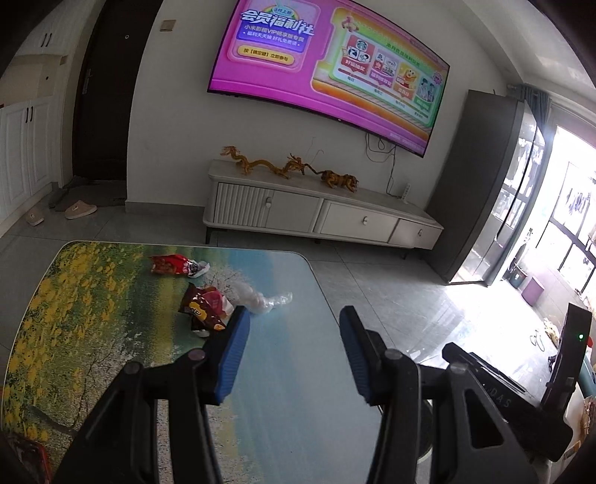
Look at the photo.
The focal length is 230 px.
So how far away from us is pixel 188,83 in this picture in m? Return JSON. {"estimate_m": 0.92}
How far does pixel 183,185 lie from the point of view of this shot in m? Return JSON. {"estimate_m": 1.28}
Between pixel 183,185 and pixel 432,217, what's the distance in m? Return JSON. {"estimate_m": 2.05}
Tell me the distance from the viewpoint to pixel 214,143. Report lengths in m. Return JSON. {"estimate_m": 1.17}
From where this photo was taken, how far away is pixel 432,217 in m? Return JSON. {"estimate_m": 1.82}
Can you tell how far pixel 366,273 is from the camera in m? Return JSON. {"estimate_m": 1.44}
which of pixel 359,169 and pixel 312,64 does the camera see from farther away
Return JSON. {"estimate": "pixel 359,169"}
